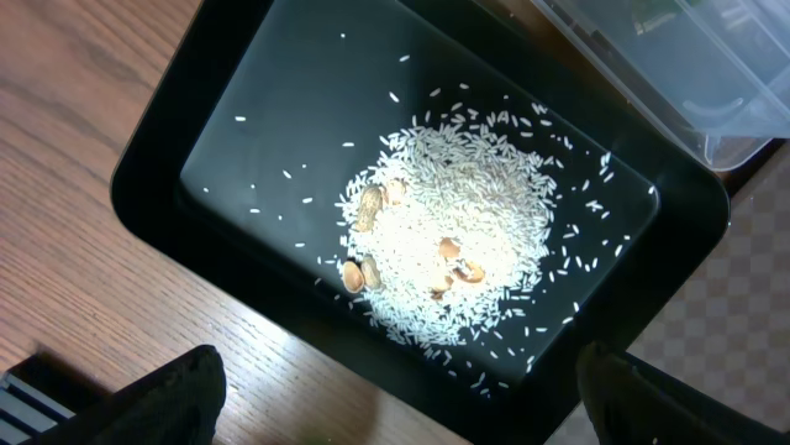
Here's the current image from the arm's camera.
### Please say distance from gripper finger tip until the black tray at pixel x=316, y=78.
[A] 24 inches [B] 13 inches [C] 4 inches [D] 7 inches
D

